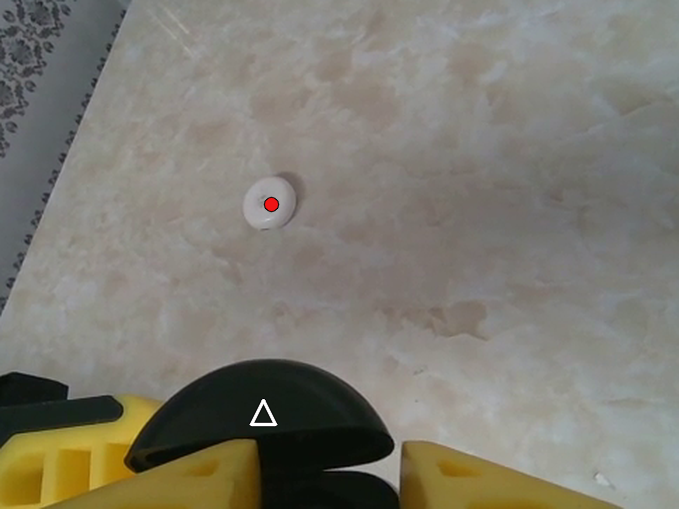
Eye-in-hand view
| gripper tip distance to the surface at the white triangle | 1.5 cm |
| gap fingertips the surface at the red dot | 39.2 cm |
